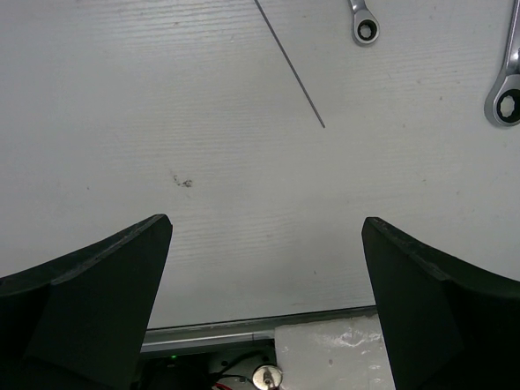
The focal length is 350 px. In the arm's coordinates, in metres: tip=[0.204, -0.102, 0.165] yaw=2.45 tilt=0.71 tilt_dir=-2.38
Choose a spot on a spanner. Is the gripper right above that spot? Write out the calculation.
Spanner: at (512, 83)
Where the gripper would land: (254, 171)
Offset right in the image ≈ 0.222 m
Offset up in the image ≈ 0.077 m
Image right, in the arm's axes = (cos(yaw), sin(yaw)) = (cos(2.45), sin(2.45)) = (-0.770, 0.638)
Image up, in the arm's axes = (-sin(yaw), cos(yaw)) = (-0.638, -0.770)
Move = offset right × image right + offset up × image up = 0.222 × (-0.770, 0.638) + 0.077 × (-0.638, -0.770) = (-0.220, 0.082) m
Target = tip + move = (0.204, -0.102) + (-0.220, 0.082) = (-0.016, -0.020) m
Length of the move = √((-0.220)² + 0.082²) = 0.235 m
Lined up (within 0.02 m)? 0.235 ≥ 0.02, so no
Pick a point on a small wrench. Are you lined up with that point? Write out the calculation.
Small wrench: at (365, 24)
Where the gripper would land: (254, 171)
Offset right in the image ≈ 0.090 m
Offset up in the image ≈ 0.121 m
Image right, in the arm's axes = (cos(yaw), sin(yaw)) = (cos(2.45), sin(2.45)) = (-0.770, 0.638)
Image up, in the arm's axes = (-sin(yaw), cos(yaw)) = (-0.638, -0.770)
Move = offset right × image right + offset up × image up = 0.090 × (-0.770, 0.638) + 0.121 × (-0.638, -0.770) = (-0.146, -0.036) m
Target = tip + move = (0.204, -0.102) + (-0.146, -0.036) = (0.058, -0.138) m
Length of the move = √((-0.146)² + (-0.036)²) = 0.150 m
Lined up (within 0.02 m)? 0.150 ≥ 0.02, so no
